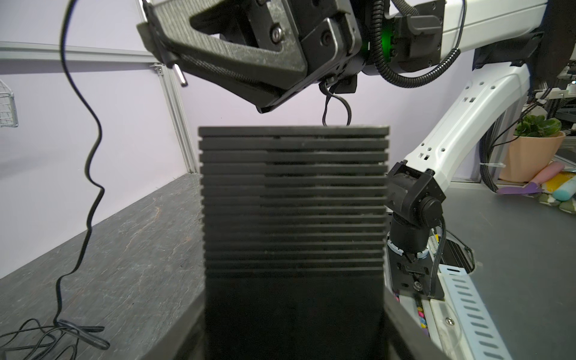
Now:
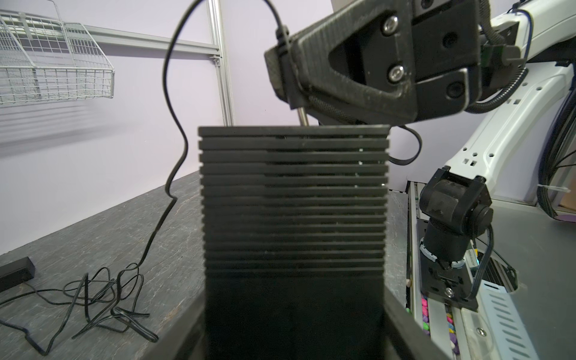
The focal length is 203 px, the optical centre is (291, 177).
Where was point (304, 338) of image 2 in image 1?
moved
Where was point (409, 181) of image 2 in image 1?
hidden
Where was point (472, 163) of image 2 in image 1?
[426, 157]
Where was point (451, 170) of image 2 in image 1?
[407, 164]
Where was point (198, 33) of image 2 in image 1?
[131, 39]
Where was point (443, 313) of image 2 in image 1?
[415, 308]
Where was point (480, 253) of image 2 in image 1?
[439, 237]
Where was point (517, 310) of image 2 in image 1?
[477, 291]
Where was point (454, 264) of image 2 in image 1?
[419, 254]
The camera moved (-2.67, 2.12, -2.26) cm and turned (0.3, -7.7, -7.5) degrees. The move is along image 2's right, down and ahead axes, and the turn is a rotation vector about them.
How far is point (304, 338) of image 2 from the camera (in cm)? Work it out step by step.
In image 1: it moved, so can't triangulate
Depth by eye ≈ 7.0 cm
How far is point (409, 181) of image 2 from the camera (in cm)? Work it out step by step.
In image 1: hidden, so can't triangulate
Depth by eye ≈ 66.1 cm
